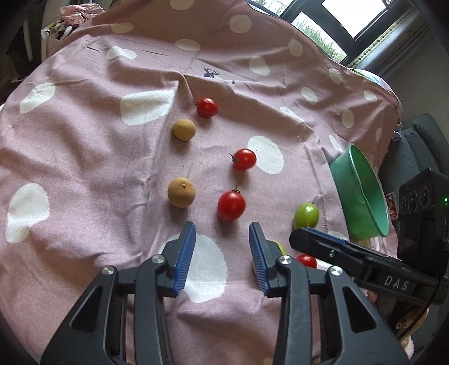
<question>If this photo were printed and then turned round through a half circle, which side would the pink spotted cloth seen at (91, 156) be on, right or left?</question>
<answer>Right</answer>
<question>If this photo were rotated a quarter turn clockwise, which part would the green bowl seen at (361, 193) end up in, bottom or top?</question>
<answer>Bottom</answer>
